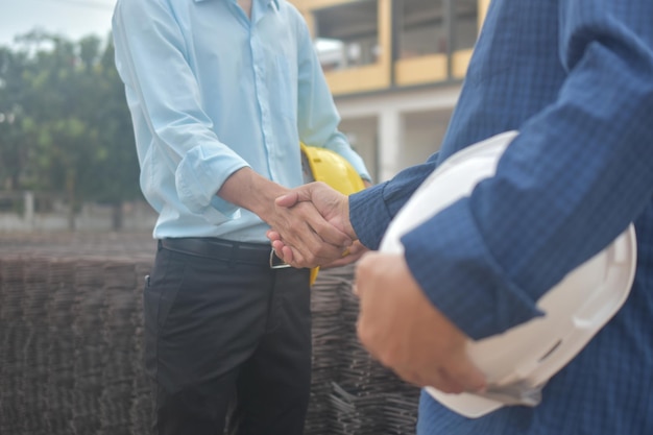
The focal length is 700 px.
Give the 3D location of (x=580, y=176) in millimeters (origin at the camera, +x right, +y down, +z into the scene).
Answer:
(279, -45, 772)

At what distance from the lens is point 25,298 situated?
317 centimetres

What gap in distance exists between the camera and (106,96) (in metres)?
24.3

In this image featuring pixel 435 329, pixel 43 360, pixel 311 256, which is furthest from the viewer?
pixel 43 360

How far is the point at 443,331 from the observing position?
0.77m

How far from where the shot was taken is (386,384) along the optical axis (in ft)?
8.71

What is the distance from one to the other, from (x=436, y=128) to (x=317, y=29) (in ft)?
16.2

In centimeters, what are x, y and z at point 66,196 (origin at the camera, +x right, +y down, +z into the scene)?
(-933, -75, 2517)

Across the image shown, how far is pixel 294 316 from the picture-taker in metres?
2.11

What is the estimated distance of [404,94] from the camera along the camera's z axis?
779 inches

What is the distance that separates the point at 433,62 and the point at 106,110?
11706 mm

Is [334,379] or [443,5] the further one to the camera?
[443,5]

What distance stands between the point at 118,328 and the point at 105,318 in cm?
8

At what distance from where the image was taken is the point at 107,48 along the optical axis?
968 inches

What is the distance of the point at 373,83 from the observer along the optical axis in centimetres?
2038

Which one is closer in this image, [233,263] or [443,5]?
[233,263]

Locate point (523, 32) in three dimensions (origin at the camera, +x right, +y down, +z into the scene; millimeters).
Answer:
(272, -256, 973)

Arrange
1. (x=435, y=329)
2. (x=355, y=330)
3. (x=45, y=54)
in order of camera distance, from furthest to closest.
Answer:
(x=45, y=54) → (x=355, y=330) → (x=435, y=329)

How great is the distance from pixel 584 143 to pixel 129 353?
2495 millimetres

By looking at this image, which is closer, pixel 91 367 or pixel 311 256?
pixel 311 256

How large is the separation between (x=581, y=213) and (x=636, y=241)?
22 centimetres

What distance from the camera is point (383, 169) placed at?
1981cm

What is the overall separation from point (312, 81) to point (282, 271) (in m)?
0.72
